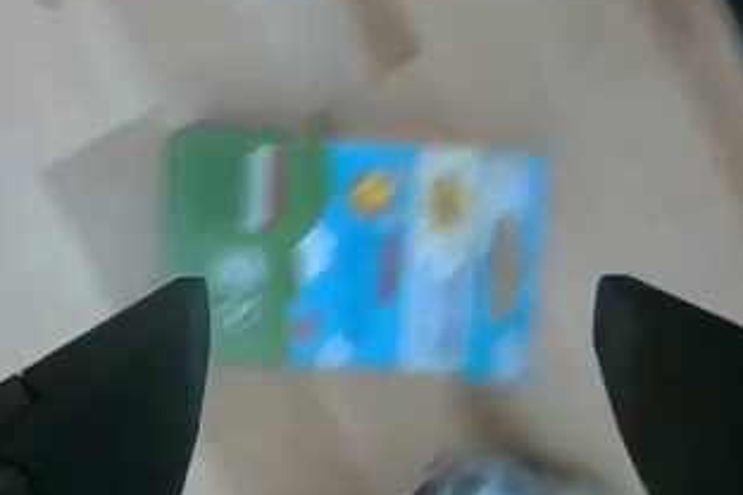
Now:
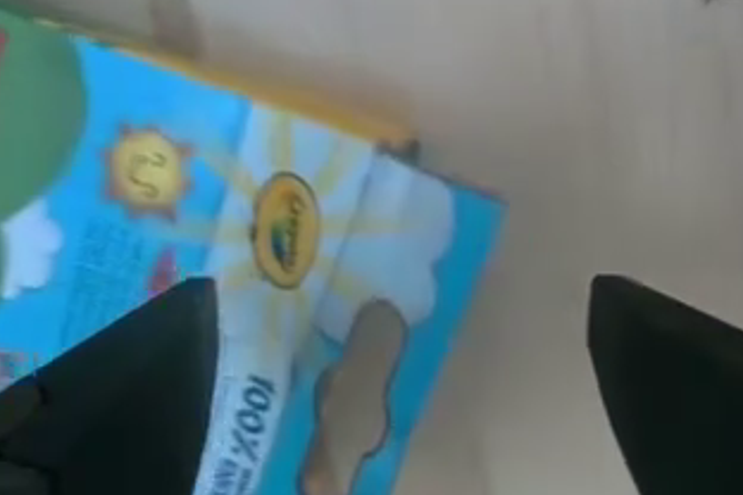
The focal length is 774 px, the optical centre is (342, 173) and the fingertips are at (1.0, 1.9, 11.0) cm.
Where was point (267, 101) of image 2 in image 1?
[419, 143]
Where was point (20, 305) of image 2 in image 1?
[316, 284]
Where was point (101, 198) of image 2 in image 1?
[352, 214]
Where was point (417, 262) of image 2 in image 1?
[519, 191]
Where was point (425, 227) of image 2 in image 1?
[519, 175]
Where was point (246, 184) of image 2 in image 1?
[426, 183]
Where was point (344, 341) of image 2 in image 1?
[492, 238]
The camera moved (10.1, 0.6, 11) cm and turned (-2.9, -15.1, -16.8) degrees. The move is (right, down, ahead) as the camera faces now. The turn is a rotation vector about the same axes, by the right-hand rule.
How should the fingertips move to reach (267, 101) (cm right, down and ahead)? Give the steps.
Match in image 1: (419, 143)
Lens distortion: small
With the camera's turn undone = (419, 143) rotated by (2.9, 15.1, 16.8) degrees = (645, 157)
Shift in x = 645 - 267 = 378 px
Pixels from centre = 645 - 342 = 303 px
Depth = (focal length * move right - pixels from centre * move ahead) / shift = (774 * 10.1 - 303 * 11) / 378 = (7817.4 - 3333) / 378 = 4484.4 / 378 = 11.9 cm
Right of the camera = (x - centre x) * depth / focal length = (267 - 342) * 11.9 / 774 = -1.2 cm
Down from the camera = (y - centre y) * depth / focal length = (101 - 173) * 11.9 / 774 = -1.1 cm
Offset = (right, down, depth) - fingertips = (-1.2, -1.1, 11.9) - (1.0, 1.9, 11.0) = (-2.2, -3.0, 0.9) cm
Between the fingers? no
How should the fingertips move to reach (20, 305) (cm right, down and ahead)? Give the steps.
Match in image 1: (316, 284)
Lens distortion: small
With the camera's turn undone = (316, 284) rotated by (2.9, 15.1, 16.8) degrees = (494, 264)
Shift in x = 494 - 20 = 474 px
Pixels from centre = 494 - 342 = 152 px
Depth = (focal length * move right - pixels from centre * move ahead) / shift = (774 * 10.1 - 152 * 11) / 474 = (7817.4 - 1672) / 474 = 6145.4 / 474 = 13.0 cm
Right of the camera = (x - centre x) * depth / focal length = (20 - 342) * 13.0 / 774 = -5.4 cm
Down from the camera = (y - centre y) * depth / focal length = (305 - 173) * 13.0 / 774 = 2.2 cm
Offset = (right, down, depth) - fingertips = (-5.4, 2.2, 13.0) - (1.0, 1.9, 11.0) = (-6.4, 0.3, 2.0) cm
Between the fingers? no
